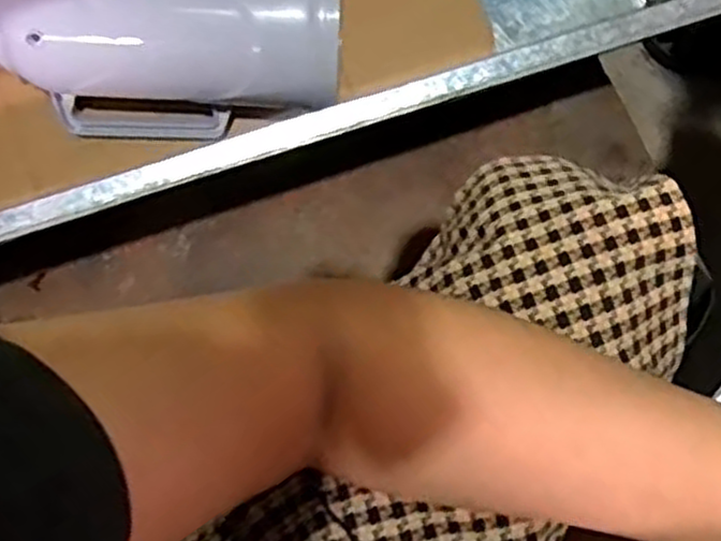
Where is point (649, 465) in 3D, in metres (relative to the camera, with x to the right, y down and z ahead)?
(0.115, 0.077, 0.321)

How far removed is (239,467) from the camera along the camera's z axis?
1.034ft

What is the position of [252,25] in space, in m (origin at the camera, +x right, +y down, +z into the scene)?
(-0.096, -0.221, 0.734)

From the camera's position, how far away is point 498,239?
1.386 feet

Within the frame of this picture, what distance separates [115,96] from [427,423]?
22.39 inches

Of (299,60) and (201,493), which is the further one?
(299,60)

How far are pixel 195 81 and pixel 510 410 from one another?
0.552 meters

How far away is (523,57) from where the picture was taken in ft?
2.395

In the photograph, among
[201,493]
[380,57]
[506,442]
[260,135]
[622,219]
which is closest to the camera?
[201,493]

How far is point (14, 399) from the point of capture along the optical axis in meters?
0.252

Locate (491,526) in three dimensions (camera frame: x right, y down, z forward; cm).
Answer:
(6.5, 12.5, 40.6)

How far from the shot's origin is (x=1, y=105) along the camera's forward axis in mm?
844

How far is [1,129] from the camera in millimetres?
846

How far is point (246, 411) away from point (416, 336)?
0.254 feet

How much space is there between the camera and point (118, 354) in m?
0.285

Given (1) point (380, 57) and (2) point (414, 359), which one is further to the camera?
(1) point (380, 57)

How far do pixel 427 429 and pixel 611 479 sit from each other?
7.7cm

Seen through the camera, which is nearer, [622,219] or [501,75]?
[622,219]

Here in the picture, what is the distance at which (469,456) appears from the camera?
13.57 inches

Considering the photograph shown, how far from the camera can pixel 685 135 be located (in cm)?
111.9

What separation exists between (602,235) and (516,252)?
4.4 cm

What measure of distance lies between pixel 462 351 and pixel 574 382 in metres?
0.047

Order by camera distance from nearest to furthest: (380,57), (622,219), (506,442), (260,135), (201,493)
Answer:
(201,493) < (506,442) < (622,219) < (260,135) < (380,57)
